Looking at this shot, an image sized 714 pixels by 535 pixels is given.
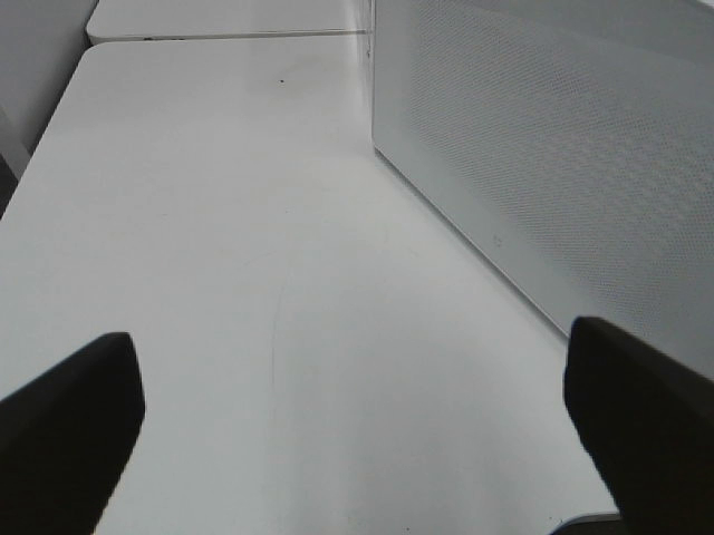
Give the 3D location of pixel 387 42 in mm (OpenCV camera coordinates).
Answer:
(27, -166, 457)

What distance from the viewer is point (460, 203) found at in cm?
46.0

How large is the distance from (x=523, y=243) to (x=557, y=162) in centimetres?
8.2

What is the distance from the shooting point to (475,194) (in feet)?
1.42

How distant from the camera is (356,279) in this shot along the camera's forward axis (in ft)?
1.51

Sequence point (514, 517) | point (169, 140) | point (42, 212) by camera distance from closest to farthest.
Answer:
point (514, 517) < point (42, 212) < point (169, 140)

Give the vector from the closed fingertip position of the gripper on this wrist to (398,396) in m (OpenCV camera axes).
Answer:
(0.031, 0.077, 0.270)

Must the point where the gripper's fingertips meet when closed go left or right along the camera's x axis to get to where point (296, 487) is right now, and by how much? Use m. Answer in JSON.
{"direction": "left", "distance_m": 0.037}

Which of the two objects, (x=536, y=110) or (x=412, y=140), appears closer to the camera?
(x=536, y=110)

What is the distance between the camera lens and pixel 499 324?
428 mm

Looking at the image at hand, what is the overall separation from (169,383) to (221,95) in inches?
14.18

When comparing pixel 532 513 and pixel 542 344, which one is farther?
pixel 542 344

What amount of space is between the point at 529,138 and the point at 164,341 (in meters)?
0.30

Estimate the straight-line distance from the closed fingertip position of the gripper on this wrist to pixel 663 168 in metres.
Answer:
0.23

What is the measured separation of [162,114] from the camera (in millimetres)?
613

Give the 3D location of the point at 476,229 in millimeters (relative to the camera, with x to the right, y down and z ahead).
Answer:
(101, -12, 455)

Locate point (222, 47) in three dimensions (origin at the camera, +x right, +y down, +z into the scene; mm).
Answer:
(-168, -249, 702)

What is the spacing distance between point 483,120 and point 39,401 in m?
0.35

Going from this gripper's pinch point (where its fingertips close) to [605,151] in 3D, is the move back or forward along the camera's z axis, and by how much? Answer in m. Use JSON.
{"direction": "forward", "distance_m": 0.186}

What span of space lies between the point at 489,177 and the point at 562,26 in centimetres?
13.1

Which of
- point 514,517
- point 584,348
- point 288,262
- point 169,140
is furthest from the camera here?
point 169,140

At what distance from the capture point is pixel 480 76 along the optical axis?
0.37m

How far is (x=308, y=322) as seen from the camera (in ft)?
1.42

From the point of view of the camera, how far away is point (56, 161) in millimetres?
564

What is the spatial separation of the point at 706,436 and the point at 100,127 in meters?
0.63

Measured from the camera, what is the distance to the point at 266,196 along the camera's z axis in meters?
0.53

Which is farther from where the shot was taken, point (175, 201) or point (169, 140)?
point (169, 140)
